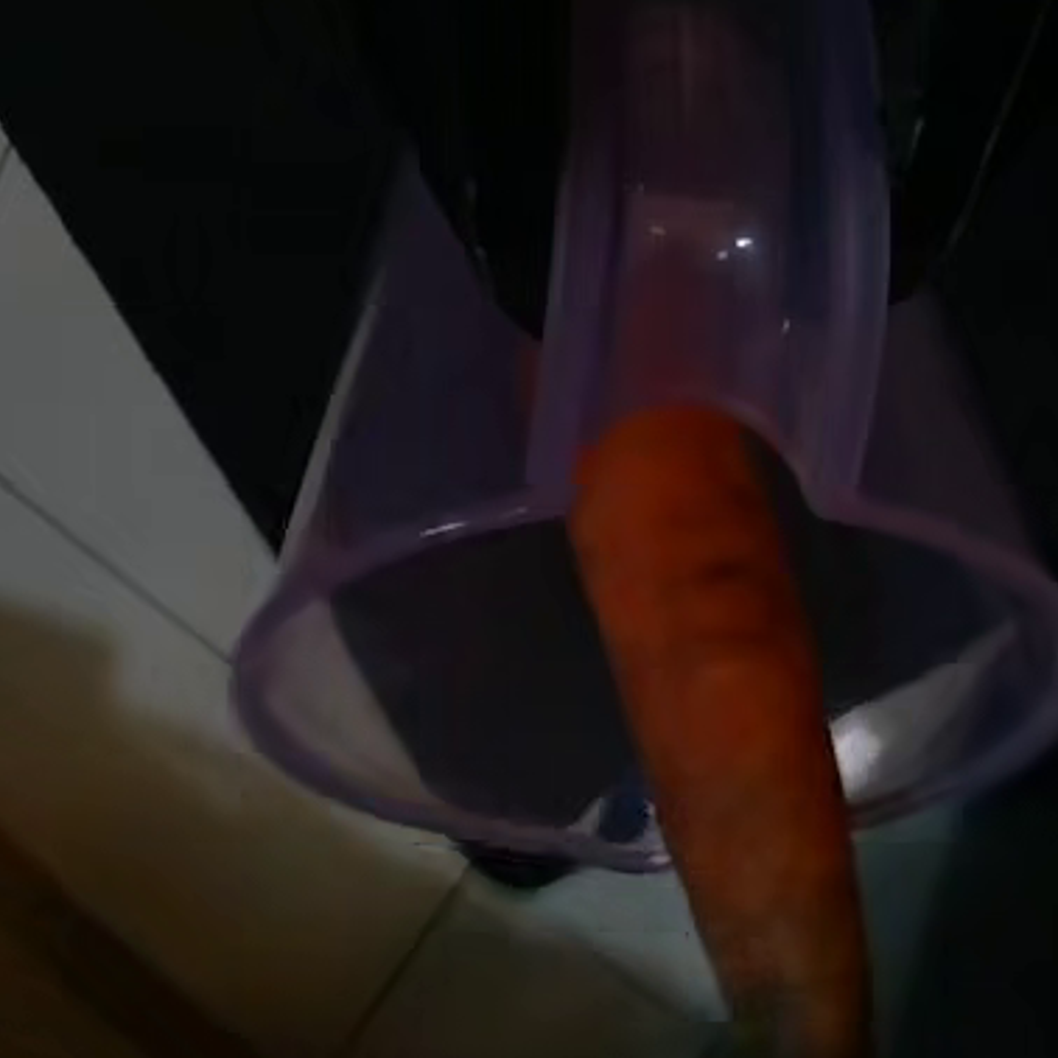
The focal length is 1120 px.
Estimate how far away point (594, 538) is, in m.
0.079
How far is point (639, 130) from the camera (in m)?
0.080
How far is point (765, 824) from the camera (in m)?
0.078
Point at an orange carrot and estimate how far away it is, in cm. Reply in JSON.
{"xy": [729, 717], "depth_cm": 7.7}
